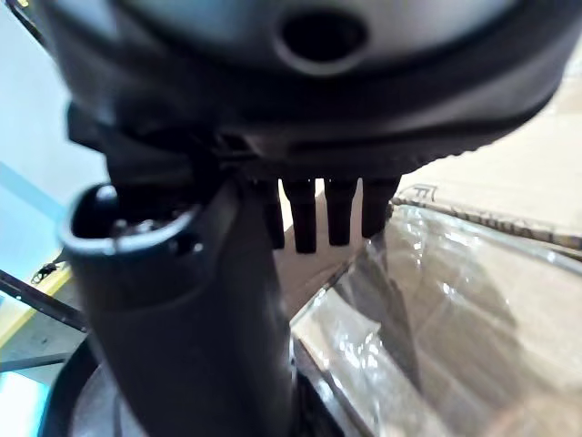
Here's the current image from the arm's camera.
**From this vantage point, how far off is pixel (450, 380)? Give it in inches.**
4.1 inches

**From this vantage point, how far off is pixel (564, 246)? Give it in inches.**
4.6 inches

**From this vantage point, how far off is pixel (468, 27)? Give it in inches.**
1.6 inches

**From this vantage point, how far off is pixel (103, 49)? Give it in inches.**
1.7 inches

